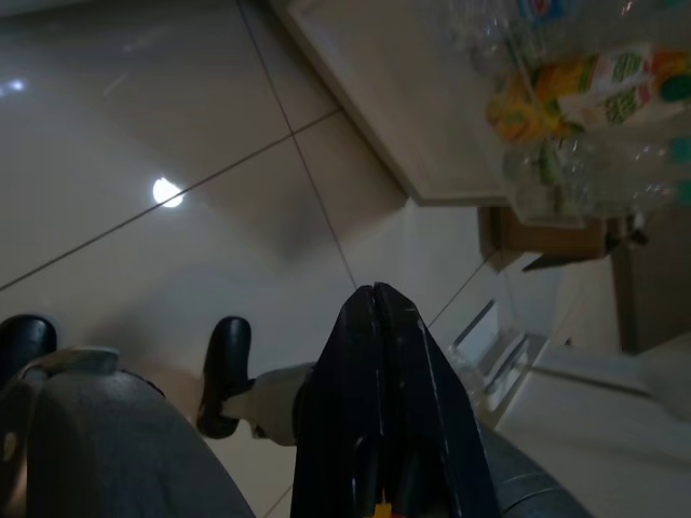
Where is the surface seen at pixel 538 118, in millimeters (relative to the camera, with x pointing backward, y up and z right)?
(-570, 187, 256)

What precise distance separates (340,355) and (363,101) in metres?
0.743

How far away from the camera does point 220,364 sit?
0.695 meters

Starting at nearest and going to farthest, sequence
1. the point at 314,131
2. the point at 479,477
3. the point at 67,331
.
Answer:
the point at 479,477
the point at 67,331
the point at 314,131

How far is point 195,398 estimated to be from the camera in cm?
67.4

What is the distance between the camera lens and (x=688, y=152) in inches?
21.31

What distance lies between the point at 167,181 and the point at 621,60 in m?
0.616

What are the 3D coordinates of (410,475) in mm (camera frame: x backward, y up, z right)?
(-66, -34, 10)

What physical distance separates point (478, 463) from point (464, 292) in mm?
1204

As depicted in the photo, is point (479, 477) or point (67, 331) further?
point (67, 331)

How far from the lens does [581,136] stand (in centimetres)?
57.3

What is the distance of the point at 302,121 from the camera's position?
2.613 ft

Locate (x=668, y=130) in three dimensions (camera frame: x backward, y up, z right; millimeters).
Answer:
(-534, 161, 405)

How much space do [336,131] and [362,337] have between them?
2.685 feet

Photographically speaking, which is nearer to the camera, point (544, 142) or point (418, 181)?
point (544, 142)

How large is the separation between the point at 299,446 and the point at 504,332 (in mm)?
1352

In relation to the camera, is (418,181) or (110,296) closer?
(110,296)

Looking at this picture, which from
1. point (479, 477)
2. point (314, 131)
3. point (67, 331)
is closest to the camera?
point (479, 477)

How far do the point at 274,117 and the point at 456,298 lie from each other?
2.333 feet

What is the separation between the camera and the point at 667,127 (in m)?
0.532

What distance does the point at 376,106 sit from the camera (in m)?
0.754

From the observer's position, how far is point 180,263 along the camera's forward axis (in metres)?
0.652

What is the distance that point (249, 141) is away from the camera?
724 mm
